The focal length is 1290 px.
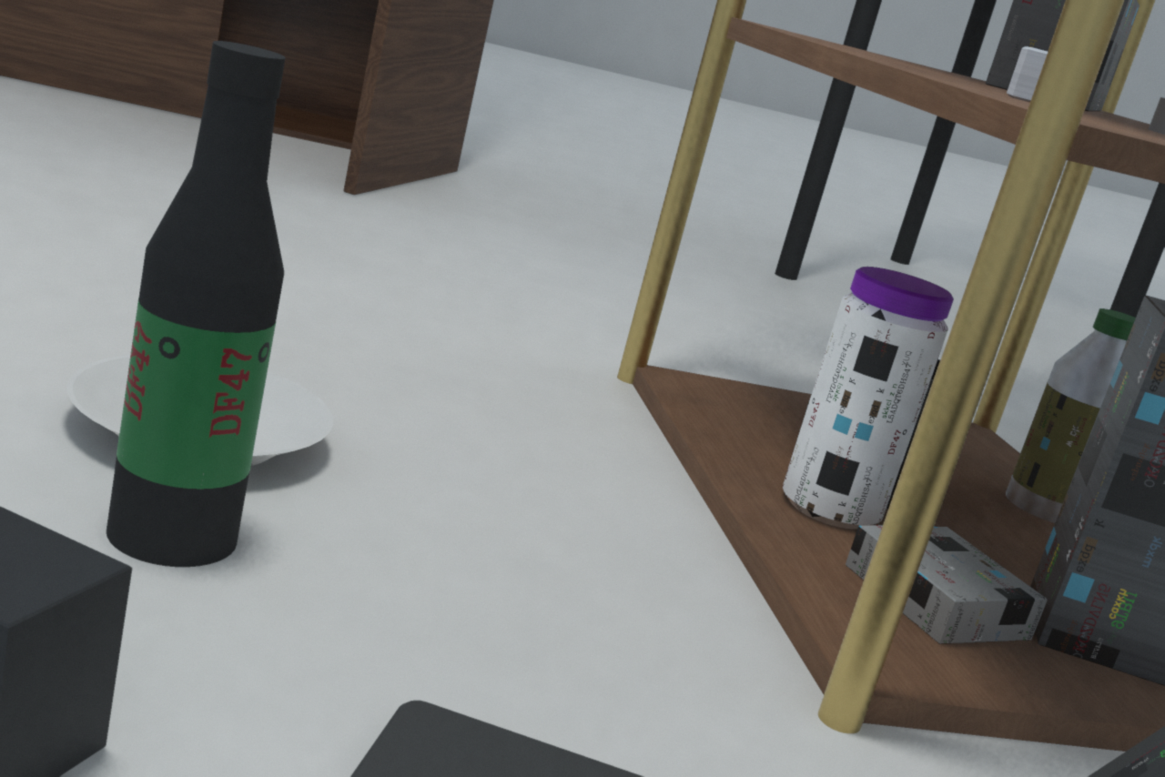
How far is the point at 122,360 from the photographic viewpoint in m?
0.751

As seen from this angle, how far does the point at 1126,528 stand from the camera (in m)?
0.675

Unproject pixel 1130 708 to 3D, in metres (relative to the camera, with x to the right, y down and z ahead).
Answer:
(0.279, 0.162, 0.657)

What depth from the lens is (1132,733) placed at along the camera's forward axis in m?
0.641

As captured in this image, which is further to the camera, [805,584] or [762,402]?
[762,402]

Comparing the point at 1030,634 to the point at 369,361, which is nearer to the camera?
the point at 1030,634

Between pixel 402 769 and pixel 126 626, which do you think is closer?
pixel 402 769

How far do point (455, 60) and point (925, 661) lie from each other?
1106 millimetres

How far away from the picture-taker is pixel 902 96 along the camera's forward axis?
64.7 centimetres

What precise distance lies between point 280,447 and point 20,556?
0.967 ft

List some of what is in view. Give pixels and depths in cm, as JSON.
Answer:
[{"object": "box", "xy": [959, 590], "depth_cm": 67.7}, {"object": "jar", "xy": [867, 397], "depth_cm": 76.3}]

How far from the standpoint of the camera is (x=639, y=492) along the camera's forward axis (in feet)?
2.654

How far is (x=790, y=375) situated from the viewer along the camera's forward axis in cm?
115.5

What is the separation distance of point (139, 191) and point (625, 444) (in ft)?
1.941

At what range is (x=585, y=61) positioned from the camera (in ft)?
12.685

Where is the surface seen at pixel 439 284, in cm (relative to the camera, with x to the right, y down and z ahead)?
(-12.8, -9.3, 115.6)

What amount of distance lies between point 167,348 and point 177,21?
113.8cm

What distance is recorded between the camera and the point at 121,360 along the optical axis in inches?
29.56
